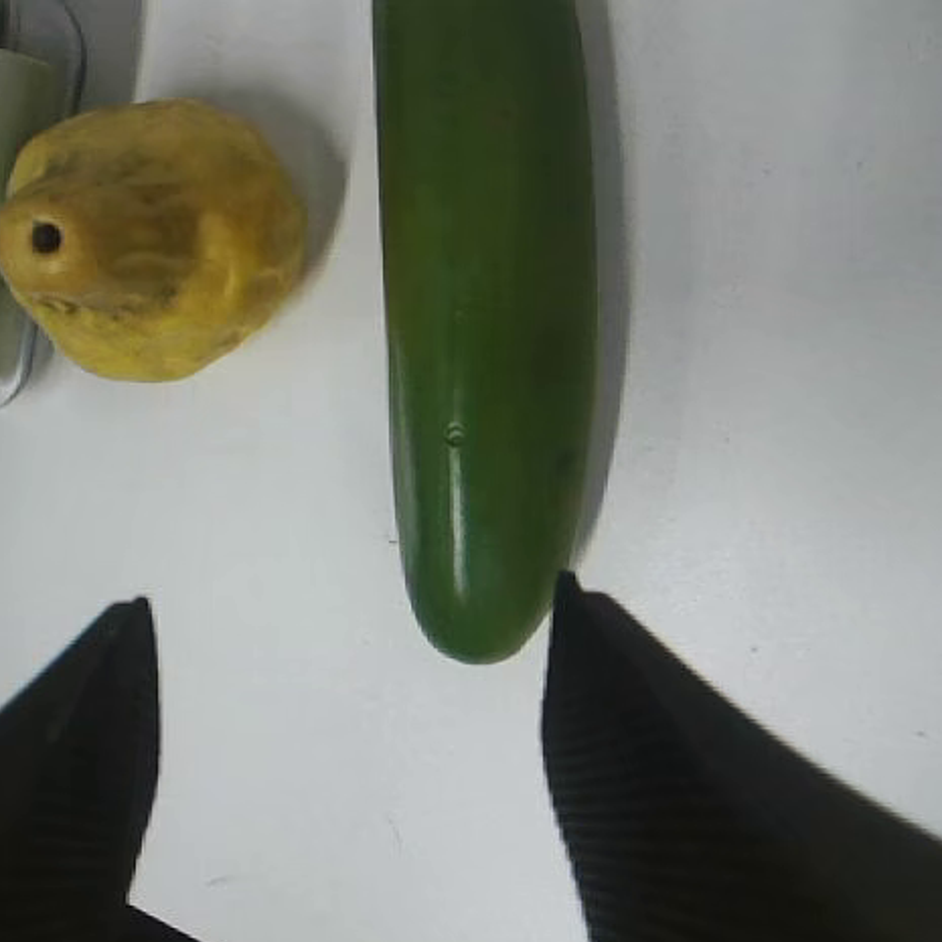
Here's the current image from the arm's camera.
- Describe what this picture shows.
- A long green cucumber-like object and a lumpy yellow object with a dark hole lie on a white surface, with two black gripper fingers in the foreground and part of a pale object with a metal wire at the left edge.
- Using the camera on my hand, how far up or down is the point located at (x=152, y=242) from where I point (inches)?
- 1.0 inches up
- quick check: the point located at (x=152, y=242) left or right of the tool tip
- Left
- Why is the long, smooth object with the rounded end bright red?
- It isn't red; the long, smooth object with the rounded end is green.
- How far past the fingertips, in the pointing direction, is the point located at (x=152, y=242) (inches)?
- 4.4 inches
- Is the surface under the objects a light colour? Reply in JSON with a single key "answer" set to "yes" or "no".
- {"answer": "yes"}
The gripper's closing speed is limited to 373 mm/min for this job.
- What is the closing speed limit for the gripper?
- The gripper's closing speed limit is 373 mm/min.
